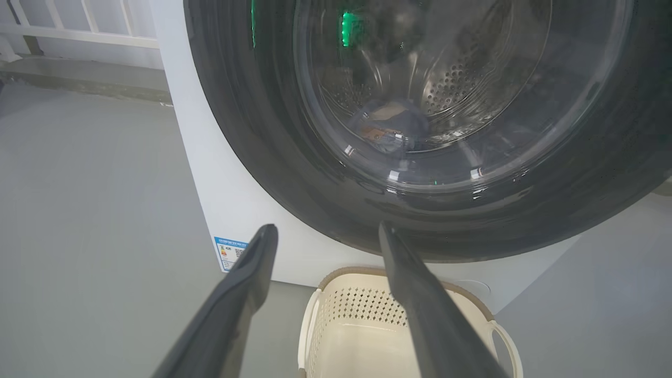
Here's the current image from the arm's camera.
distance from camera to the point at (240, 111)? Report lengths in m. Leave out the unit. 0.267
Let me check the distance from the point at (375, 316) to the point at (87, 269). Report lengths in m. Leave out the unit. 0.582
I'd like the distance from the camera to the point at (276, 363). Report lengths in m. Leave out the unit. 0.421
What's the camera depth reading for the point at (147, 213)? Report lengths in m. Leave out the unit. 0.639
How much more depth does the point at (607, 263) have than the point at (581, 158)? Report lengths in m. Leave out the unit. 0.399
